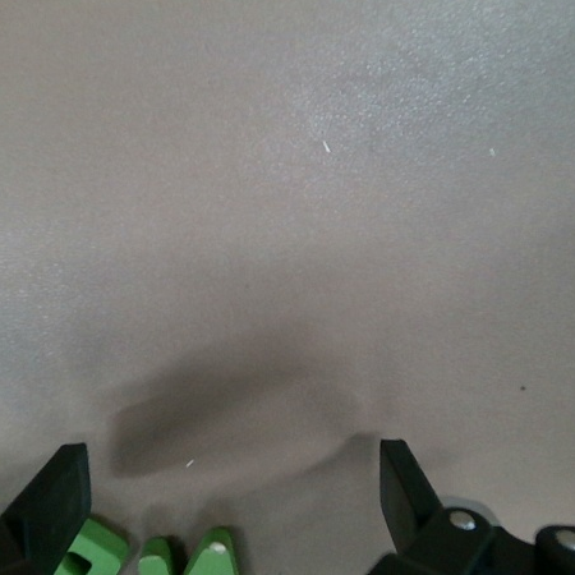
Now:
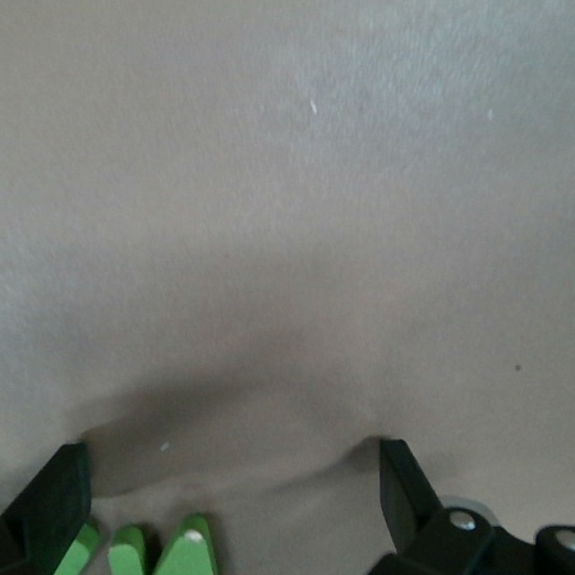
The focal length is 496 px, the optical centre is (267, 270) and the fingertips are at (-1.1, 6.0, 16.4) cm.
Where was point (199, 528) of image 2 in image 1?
[223, 540]
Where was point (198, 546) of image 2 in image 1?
[222, 557]
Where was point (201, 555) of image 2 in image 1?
[224, 565]
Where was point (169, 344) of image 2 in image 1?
[176, 345]
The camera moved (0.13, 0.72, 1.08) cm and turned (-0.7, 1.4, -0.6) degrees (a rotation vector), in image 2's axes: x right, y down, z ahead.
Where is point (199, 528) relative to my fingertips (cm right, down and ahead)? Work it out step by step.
Match in image 1: (223, 540)
Lens distortion: small
Corrected for the turn = (223, 540) rotated by (0.7, -1.4, 0.6) degrees = (208, 532)
Shift in x = 208 - 199 = 9 px, too small to triangulate
Estimated depth ≈ 14.7 cm
Right of the camera = (x - centre x) × depth / focal length = (199 - 267) × 14.7 / 496 = -2.0 cm
Down from the camera = (y - centre y) × depth / focal length = (528 - 270) × 14.7 / 496 = 7.6 cm
Offset = (right, down, depth) - fingertips = (-2.0, 7.6, 14.7) - (-1.1, 6.0, 16.4) = (-0.9, 1.6, -1.7) cm
Would the fingertips close on that exact spot? maybe
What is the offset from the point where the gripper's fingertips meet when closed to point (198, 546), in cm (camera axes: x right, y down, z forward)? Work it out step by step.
Match in image 1: (222, 557)
Lens distortion: small
Corrected for the turn = (222, 557) rotated by (0.7, -1.4, 0.6) degrees = (207, 549)
Shift in x = 207 - 198 = 9 px, too small to triangulate
Estimated depth ≈ 14.5 cm
Right of the camera = (x - centre x) × depth / focal length = (198 - 267) × 14.5 / 496 = -2.0 cm
Down from the camera = (y - centre y) × depth / focal length = (546 - 270) × 14.5 / 496 = 8.1 cm
Offset = (right, down, depth) - fingertips = (-2.0, 8.1, 14.5) - (-1.1, 6.0, 16.4) = (-0.9, 2.1, -1.9) cm
Would the fingertips close on that exact spot? no
